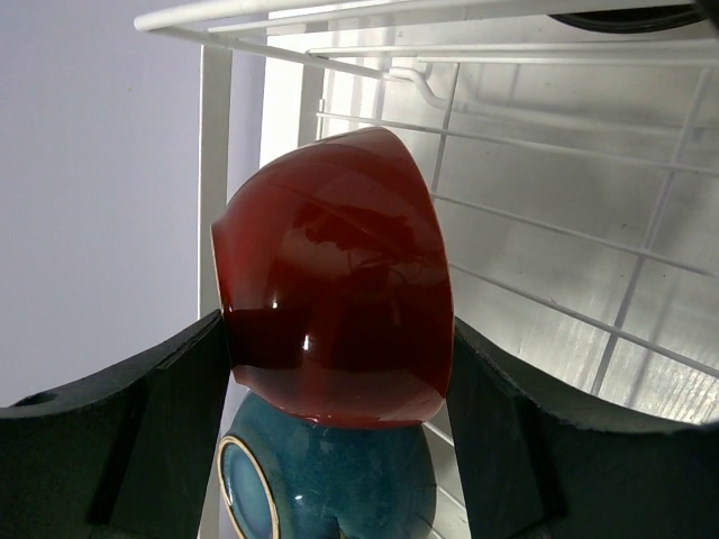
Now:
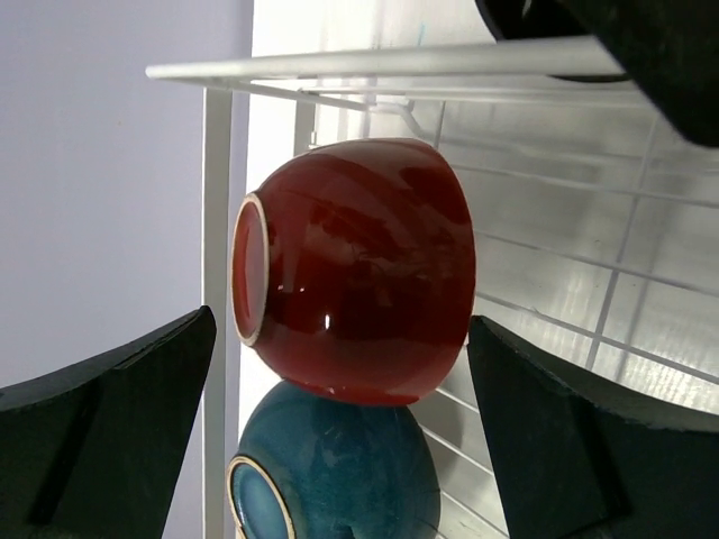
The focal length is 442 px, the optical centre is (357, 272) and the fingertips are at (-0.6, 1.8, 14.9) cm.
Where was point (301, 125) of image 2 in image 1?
[308, 92]
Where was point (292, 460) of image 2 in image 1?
[280, 444]
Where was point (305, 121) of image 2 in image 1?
[312, 88]
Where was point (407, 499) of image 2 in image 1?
[400, 492]
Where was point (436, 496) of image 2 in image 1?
[432, 491]
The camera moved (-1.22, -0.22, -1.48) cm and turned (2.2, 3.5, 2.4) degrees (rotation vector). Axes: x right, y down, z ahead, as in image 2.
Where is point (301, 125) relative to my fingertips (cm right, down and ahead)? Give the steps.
Same point in image 1: (308, 92)
Lens distortion: small
Corrected for the turn = (308, 92) rotated by (-2.2, -3.5, -2.4) degrees = (274, 113)
Disparity in x = 274 - 301 = -27 px
Pixels from centre = 274 - 357 = -83 px
Depth = (focal length × move right - pixels from centre × move ahead) / disparity = (442 × (-1.22) - (-83) × (-1.48)) / (-27) = (-539.24 - 122.84) / (-27) = -662.08 / (-27) = 24.5 cm
Right of the camera = (x - centre x) × depth / focal length = (301 - 357) × 24.5 / 442 = -3.1 cm
Down from the camera = (y - centre y) × depth / focal length = (125 - 272) × 24.5 / 442 = -8.1 cm
Offset = (right, down, depth) - fingertips = (-3.1, -8.1, 24.5) - (-0.6, 1.8, 14.9) = (-2.5, -9.9, 9.6) cm
Between the fingers? no
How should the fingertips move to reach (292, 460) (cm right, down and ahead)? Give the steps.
Same point in image 1: (280, 444)
Lens distortion: small
Corrected for the turn = (280, 444) rotated by (-2.2, -3.5, -2.4) degrees = (258, 470)
Disparity in x = 258 - 292 = -34 px
Pixels from centre = 258 - 357 = -99 px
Depth = (focal length × move right - pixels from centre × move ahead) / disparity = (442 × (-1.22) - (-99) × (-1.48)) / (-34) = (-539.24 - 146.52) / (-34) = -685.76 / (-34) = 20.2 cm
Right of the camera = (x - centre x) × depth / focal length = (292 - 357) × 20.2 / 442 = -3.0 cm
Down from the camera = (y - centre y) × depth / focal length = (460 - 272) × 20.2 / 442 = 8.6 cm
Offset = (right, down, depth) - fingertips = (-3.0, 8.6, 20.2) - (-0.6, 1.8, 14.9) = (-2.4, 6.8, 5.3) cm
Between the fingers? no
